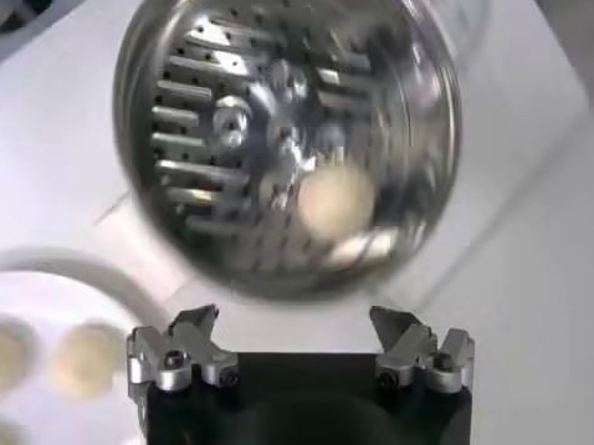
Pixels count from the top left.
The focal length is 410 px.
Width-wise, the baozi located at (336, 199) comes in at 0.079m.
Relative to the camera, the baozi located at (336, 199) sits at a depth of 0.405m.
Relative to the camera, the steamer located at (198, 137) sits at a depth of 0.384m.
